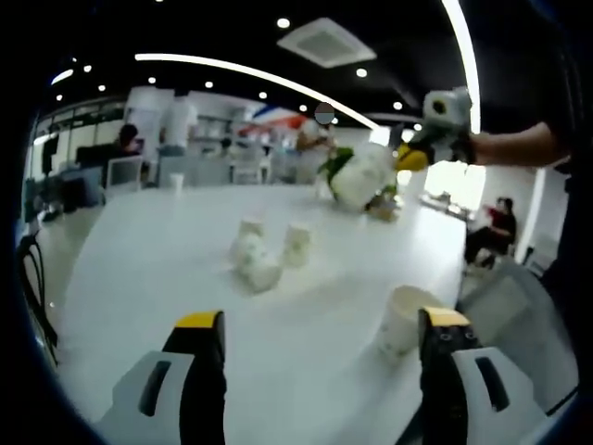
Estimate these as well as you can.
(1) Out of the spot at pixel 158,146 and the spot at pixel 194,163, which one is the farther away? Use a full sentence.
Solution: Measured from the camera, the farther of the spot at pixel 158,146 and the spot at pixel 194,163 is the spot at pixel 158,146.
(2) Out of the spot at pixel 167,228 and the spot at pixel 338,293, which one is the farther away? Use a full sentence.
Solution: Measured from the camera, the farther of the spot at pixel 167,228 and the spot at pixel 338,293 is the spot at pixel 167,228.
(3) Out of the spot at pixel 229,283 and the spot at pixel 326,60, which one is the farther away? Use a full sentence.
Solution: Measured from the camera, the farther of the spot at pixel 229,283 and the spot at pixel 326,60 is the spot at pixel 326,60.
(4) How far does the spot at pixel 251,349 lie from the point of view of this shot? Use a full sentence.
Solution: Looking through the camera, the spot at pixel 251,349 is about 19.9cm away.
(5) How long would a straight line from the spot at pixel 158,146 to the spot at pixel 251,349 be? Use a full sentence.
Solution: The actual distance between the spot at pixel 158,146 and the spot at pixel 251,349 is close to 256.0cm.
